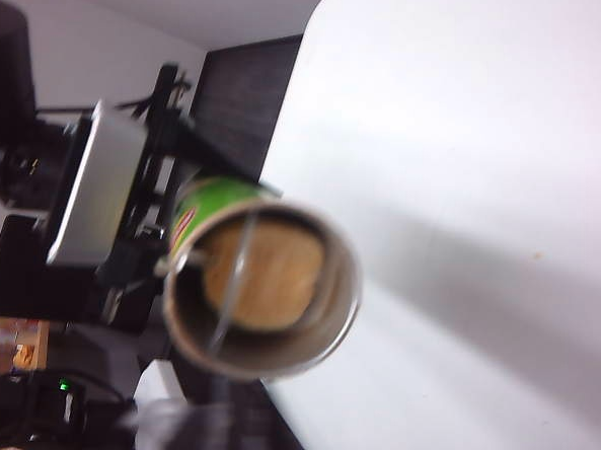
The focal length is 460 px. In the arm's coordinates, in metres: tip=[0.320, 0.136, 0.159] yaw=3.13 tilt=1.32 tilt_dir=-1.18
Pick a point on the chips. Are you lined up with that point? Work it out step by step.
Chips: pixel (261, 273)
Where the gripper would land if lowered straight down: right of the picture
Gap right in the picture ~ -0.053 m
Gap up in the picture ~ 0.051 m
Picture right, in the arm's axes = (cos(yaw), sin(yaw)) = (cos(3.13), sin(3.13)) = (-1.000, 0.012)
Picture up, in the arm's axes = (-sin(yaw), cos(yaw)) = (-0.012, -1.000)
Move = gap right * picture right + gap up * picture up = -0.053 * (-1.000, 0.012) + 0.051 * (-0.012, -1.000) = (0.052, -0.052) m
Target = tip + move = (0.320, 0.136) + (0.052, -0.052) = (0.372, 0.084) m
Length of the move = sqrt(0.052**2 + (-0.052)**2) = 0.074 m
Lined up (within 0.02 m)? 0.074 >= 0.02, so no
